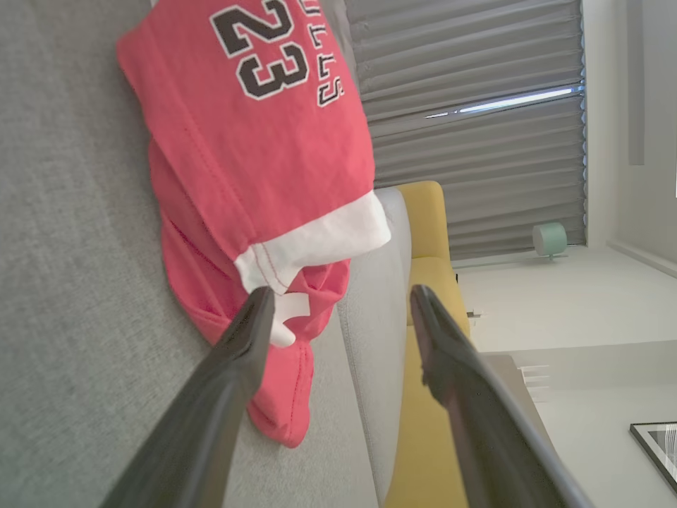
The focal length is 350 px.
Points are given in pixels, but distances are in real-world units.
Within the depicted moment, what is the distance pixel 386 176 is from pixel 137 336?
3607mm

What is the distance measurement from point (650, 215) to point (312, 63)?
3683 mm

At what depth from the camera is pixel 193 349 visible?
16.3 centimetres

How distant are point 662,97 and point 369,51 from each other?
7.889ft

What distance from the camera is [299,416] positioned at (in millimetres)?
222

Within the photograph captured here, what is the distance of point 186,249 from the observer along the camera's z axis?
0.502ft

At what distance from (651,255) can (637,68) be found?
152.1 centimetres

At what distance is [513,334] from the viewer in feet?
6.722

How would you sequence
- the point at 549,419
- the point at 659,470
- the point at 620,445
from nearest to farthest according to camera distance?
1. the point at 659,470
2. the point at 620,445
3. the point at 549,419

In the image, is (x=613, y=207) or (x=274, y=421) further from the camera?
(x=613, y=207)

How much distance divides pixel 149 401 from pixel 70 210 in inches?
3.11

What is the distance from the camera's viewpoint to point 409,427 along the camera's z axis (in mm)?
1061

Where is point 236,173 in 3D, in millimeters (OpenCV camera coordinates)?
(-43, -34, 146)

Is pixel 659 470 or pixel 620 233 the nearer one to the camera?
pixel 659 470

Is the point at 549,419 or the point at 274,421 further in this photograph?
the point at 549,419

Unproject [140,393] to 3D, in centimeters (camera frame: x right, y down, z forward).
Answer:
(-7.9, 5.5, 13.3)

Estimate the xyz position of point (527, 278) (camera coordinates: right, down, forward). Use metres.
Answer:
(1.579, 0.204, 2.860)

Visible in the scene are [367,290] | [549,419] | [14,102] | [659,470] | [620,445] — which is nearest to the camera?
[14,102]

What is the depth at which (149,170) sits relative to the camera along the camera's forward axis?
15.5 cm

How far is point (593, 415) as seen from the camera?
1669mm

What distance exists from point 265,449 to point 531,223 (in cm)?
381.8

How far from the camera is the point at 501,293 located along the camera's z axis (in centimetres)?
264.7

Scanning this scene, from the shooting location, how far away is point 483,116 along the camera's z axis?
329.9cm
